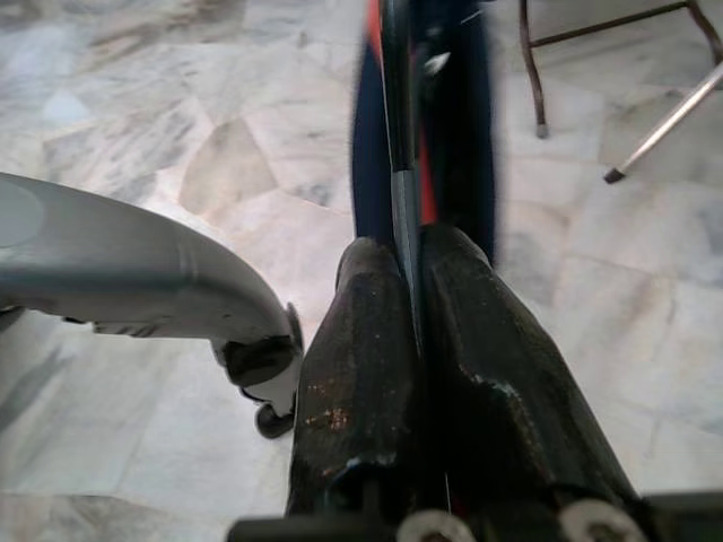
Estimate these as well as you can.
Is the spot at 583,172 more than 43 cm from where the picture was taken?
yes
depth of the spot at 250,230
I'd say 107.3 cm.
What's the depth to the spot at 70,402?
Roughly 96.9 cm.
